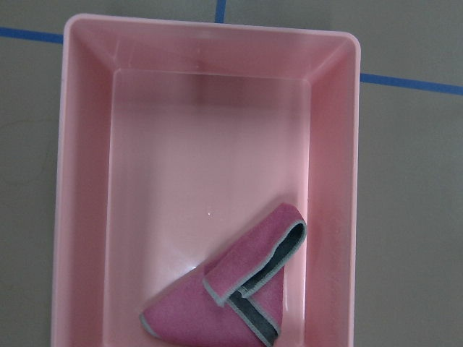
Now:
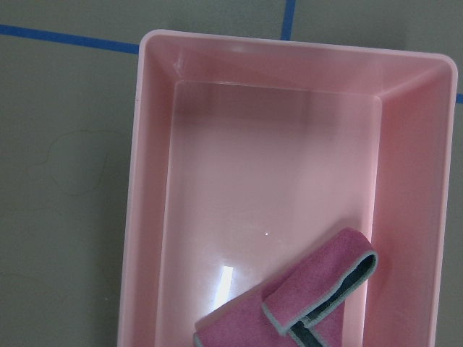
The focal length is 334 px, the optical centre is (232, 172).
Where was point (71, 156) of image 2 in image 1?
[14, 146]
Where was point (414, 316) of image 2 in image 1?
[339, 276]
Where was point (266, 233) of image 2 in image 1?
[209, 214]
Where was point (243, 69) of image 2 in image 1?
[174, 55]
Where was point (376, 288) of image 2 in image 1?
[312, 259]
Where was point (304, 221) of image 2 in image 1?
[243, 199]
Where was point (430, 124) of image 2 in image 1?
[344, 98]
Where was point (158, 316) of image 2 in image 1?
[105, 298]
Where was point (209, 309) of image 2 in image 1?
[156, 291]
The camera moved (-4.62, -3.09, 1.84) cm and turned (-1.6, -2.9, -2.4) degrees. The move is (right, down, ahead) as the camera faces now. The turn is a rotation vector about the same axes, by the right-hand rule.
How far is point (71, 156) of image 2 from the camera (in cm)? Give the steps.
In image 1: (14, 146)
Lens distortion: small
Corrected for the turn = (14, 146) rotated by (1.6, 2.9, 2.4) degrees = (38, 129)
Disparity in x = 38 - 71 = -33 px
Pixels from centre = 38 - 232 = -194 px
Depth = (focal length * move right - pixels from centre * move ahead) / disparity = (334 * (-4.62) - (-194) * 1.84) / (-33) = (-1543.08 - (-356.96)) / (-33) = -1186.12 / (-33) = 35.9 cm
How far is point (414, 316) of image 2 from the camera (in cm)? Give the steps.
In image 1: (339, 276)
Lens distortion: small
Corrected for the turn = (339, 276) rotated by (1.6, 2.9, 2.4) degrees = (353, 272)
Disparity in x = 353 - 414 = -61 px
Pixels from centre = 353 - 232 = 121 px
Depth = (focal length * move right - pixels from centre * move ahead) / disparity = (334 * (-4.62) - 121 * 1.84) / (-61) = (-1543.08 - 222.64) / (-61) = -1765.72 / (-61) = 28.9 cm
